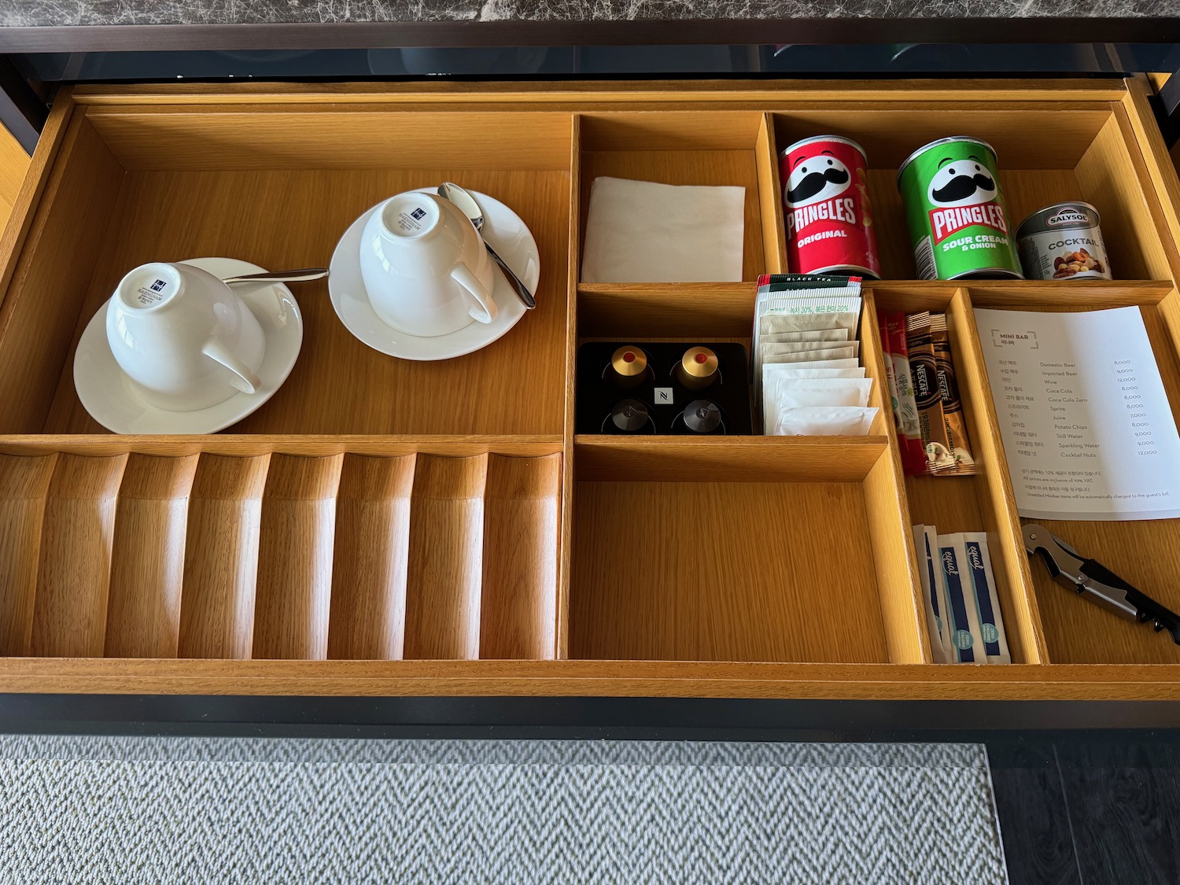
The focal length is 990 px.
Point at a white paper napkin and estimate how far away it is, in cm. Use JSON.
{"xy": [662, 233], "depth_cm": 73.1}
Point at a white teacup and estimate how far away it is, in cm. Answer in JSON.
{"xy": [183, 337], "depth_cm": 60.4}
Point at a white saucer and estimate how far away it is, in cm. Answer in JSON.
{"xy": [155, 419], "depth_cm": 64.2}
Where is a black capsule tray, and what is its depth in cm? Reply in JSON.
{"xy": [662, 389], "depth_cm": 66.6}
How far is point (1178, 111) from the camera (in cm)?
68.7
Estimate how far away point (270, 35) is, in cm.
64.5
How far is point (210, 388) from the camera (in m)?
0.644
